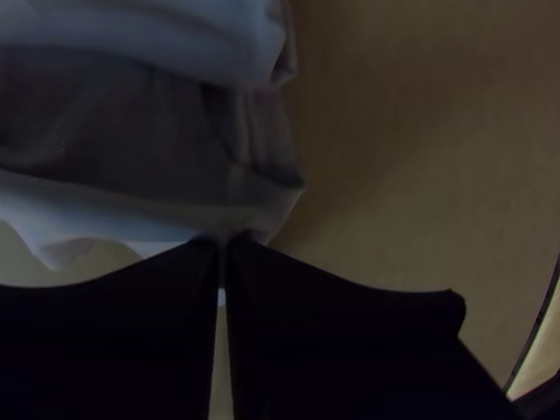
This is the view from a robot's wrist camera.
In camera coordinates, the surface at column 316, row 133 has a depth of 21.5 cm.
The distance from the camera to the surface at column 365, row 255 exceeds that to the surface at column 277, row 25 by 9.3 cm.
The camera sees the shirt seen at column 145, row 34 at a depth of 15.5 cm.
Looking through the camera, the surface at column 334, row 40 is about 20.1 cm away.
The distance between the lens and the surface at column 396, row 83 is 21.2 cm.
The direct distance between the shirt seen at column 145, row 34 and the surface at column 365, row 255 works out to 20.3 cm.
Seen from the camera, the surface at column 472, row 15 lies at a depth of 20.4 cm.
